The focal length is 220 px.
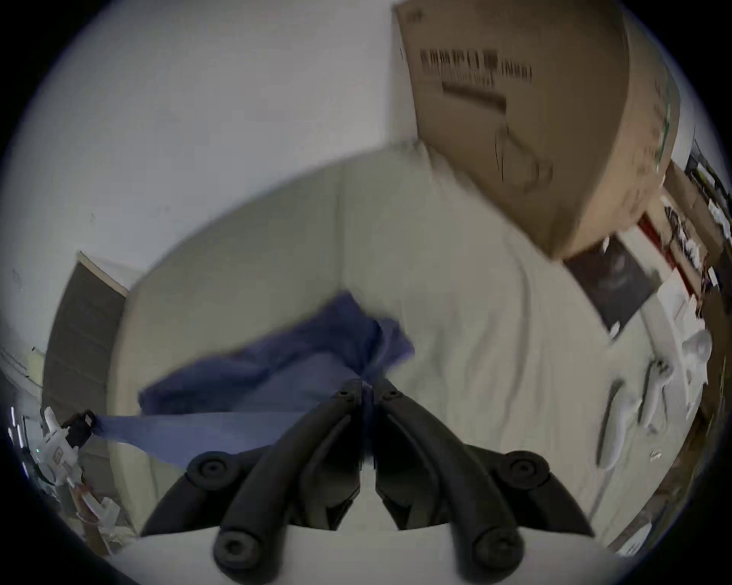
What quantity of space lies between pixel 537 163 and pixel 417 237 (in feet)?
0.81

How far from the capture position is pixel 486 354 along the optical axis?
233mm

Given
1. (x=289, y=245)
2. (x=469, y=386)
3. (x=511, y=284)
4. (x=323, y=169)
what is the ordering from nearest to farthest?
(x=469, y=386), (x=511, y=284), (x=289, y=245), (x=323, y=169)

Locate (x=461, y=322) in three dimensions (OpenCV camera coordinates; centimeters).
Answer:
(12.4, 3.8, 26.1)

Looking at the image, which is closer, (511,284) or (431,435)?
(431,435)

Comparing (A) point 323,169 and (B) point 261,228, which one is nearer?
(B) point 261,228

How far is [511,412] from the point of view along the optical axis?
7.47 inches

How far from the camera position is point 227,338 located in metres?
0.33

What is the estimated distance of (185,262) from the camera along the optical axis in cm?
51.7

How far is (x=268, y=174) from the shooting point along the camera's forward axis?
0.58 metres

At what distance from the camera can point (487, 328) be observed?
248 mm

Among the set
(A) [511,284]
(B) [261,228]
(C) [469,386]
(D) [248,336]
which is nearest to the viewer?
(C) [469,386]

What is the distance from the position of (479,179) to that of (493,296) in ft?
0.99

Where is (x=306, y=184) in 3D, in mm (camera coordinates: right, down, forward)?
(-165, -300, 536)

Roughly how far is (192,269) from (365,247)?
19.54 inches

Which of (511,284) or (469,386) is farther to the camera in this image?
(511,284)

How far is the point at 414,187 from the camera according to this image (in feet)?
1.40

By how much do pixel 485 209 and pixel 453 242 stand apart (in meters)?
0.12

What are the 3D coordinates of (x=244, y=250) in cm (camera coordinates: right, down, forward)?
(-28.0, -10.0, 44.6)

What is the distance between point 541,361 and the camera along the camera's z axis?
208mm

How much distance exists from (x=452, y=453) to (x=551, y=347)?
0.892 feet

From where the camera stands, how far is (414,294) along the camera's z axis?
29.6cm

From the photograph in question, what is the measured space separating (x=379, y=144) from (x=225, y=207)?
563 millimetres
